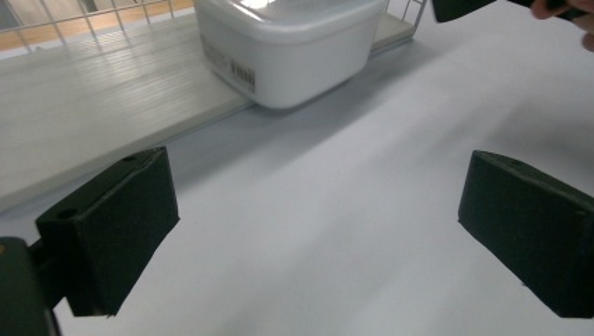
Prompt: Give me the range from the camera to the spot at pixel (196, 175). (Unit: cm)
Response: Approximately 20.0cm.

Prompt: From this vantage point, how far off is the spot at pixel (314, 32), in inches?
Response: That's 7.4in.

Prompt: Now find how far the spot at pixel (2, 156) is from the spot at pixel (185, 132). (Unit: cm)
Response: Roughly 10.5cm.

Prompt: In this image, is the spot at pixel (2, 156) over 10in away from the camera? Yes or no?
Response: No

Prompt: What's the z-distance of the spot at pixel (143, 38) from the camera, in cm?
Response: Looks like 28.3cm.

